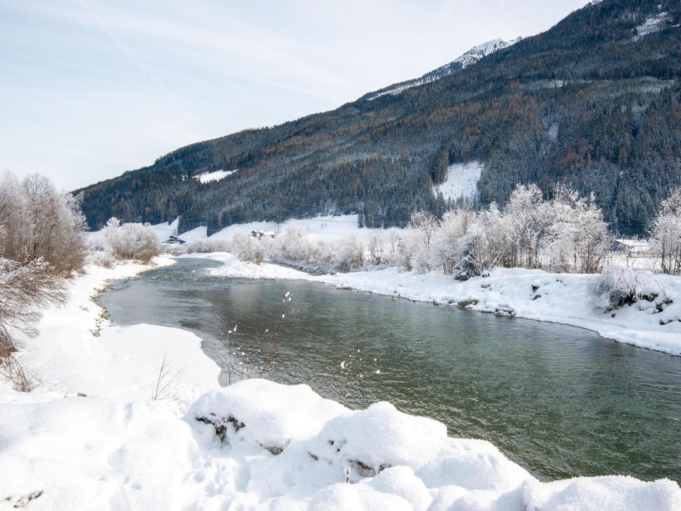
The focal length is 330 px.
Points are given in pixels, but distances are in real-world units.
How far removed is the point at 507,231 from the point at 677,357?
23.5 m

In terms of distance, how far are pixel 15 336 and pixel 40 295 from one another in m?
3.75

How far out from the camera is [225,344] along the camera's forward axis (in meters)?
18.3

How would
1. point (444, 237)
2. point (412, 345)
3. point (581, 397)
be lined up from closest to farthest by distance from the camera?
1. point (581, 397)
2. point (412, 345)
3. point (444, 237)

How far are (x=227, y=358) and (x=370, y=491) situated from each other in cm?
1361

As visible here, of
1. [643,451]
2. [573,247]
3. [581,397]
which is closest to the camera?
[643,451]

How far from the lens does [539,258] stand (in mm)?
39500

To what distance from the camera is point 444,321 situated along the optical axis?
82.4 feet

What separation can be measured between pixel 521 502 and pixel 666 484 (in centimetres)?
125

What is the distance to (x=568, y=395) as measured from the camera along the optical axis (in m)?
12.6

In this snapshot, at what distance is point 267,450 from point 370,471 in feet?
5.67

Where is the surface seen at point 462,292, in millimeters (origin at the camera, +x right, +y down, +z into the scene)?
(12616, 3853, 34188)

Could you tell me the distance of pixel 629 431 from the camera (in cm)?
1009

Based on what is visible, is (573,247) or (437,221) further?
(437,221)

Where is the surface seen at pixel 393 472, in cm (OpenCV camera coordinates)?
(68, 275, 420)

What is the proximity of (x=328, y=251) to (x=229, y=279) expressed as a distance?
22.9 metres

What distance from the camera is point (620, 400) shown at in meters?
12.1

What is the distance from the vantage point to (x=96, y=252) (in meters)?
54.4

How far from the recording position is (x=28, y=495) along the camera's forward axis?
3338 mm

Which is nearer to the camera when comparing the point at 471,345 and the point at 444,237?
the point at 471,345

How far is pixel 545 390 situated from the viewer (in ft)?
42.6

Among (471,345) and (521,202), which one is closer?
(471,345)

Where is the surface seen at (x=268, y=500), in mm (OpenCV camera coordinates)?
(-936, 3164, 4277)
